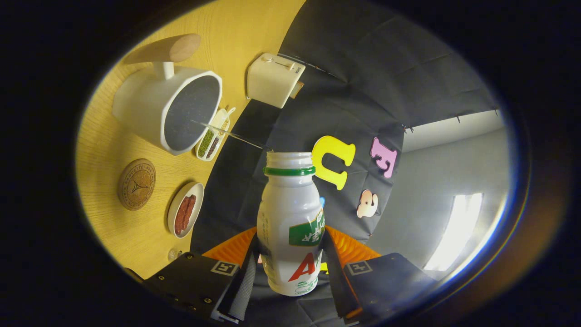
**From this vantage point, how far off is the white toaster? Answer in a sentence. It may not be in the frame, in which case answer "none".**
It's roughly 373 mm from the lens.

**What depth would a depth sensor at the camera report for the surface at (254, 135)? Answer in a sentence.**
It's about 711 mm away.

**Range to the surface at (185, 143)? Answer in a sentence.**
The camera is 103 mm from the surface at (185, 143).

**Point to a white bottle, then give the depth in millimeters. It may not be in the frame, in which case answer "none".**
(290, 218), 96 mm

